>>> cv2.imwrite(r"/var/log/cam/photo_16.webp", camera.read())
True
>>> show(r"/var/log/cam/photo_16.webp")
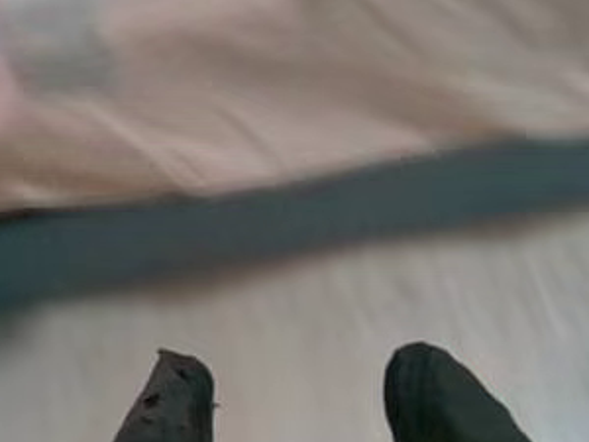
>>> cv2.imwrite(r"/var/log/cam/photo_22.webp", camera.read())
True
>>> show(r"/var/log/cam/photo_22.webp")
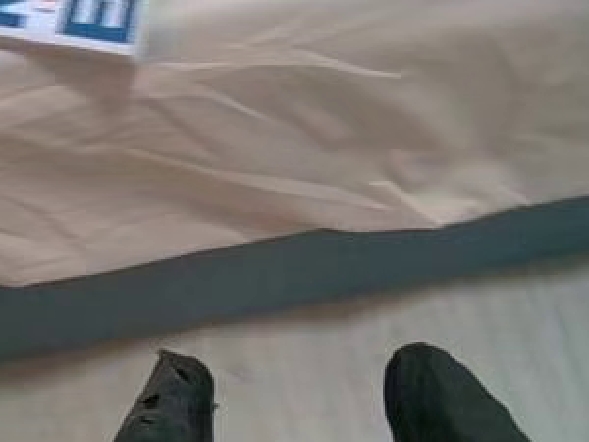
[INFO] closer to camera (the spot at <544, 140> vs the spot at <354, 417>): The spot at <544, 140>
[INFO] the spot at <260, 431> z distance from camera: 76.1 centimetres
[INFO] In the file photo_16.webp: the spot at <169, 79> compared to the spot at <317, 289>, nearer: The spot at <169, 79>
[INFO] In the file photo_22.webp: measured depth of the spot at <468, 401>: 8.9 centimetres
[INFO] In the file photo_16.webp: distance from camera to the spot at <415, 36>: 52.2 centimetres
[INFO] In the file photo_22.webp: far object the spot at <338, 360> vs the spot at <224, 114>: The spot at <338, 360>
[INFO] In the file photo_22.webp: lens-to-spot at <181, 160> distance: 52.9 centimetres
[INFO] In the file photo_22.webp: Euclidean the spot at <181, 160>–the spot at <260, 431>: 34.0 centimetres
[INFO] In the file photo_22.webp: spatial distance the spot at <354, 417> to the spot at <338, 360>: 6.1 centimetres
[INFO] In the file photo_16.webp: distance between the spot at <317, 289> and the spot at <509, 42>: 35.1 centimetres
